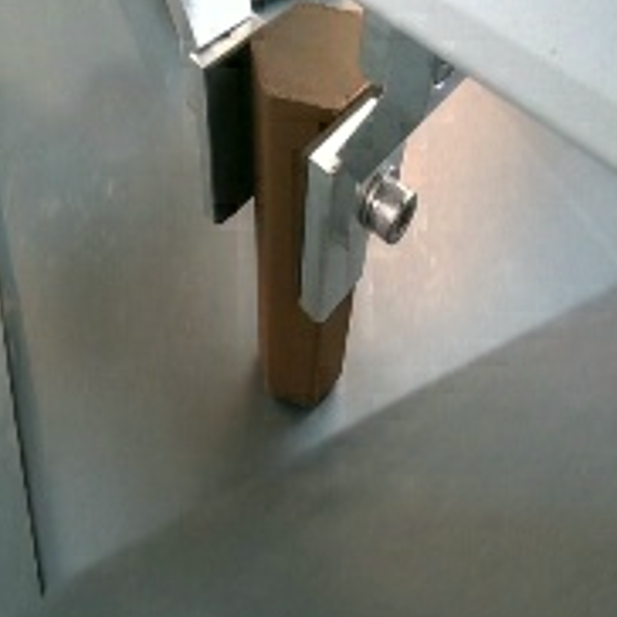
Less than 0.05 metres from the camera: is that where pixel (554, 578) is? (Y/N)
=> N.
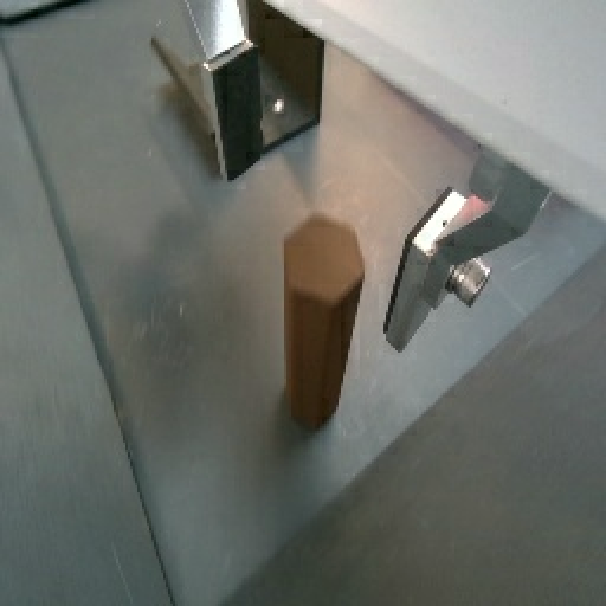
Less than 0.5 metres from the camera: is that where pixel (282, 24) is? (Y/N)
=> Y.
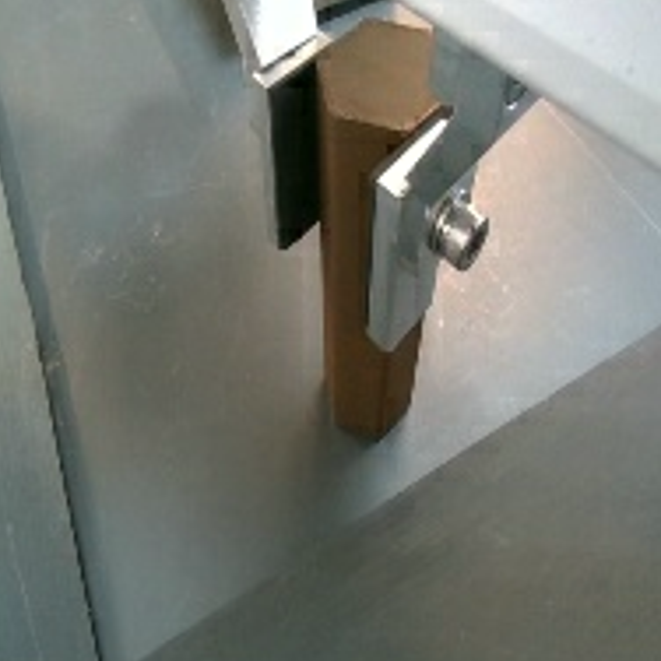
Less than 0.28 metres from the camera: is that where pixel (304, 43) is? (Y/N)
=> Y.
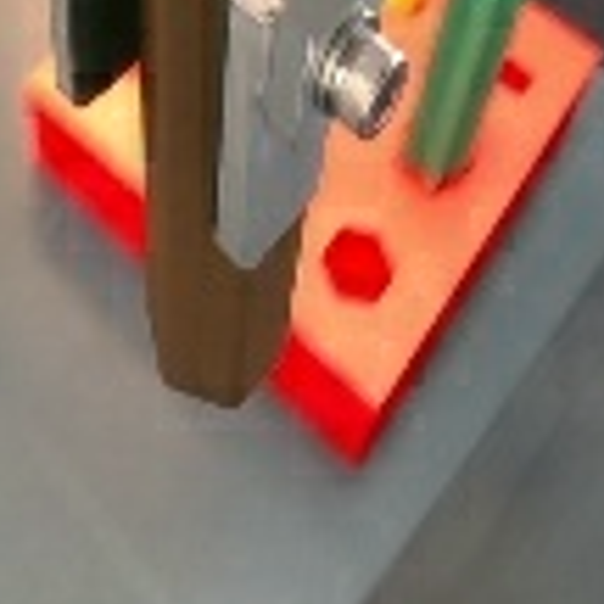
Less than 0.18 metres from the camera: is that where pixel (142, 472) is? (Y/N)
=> N.
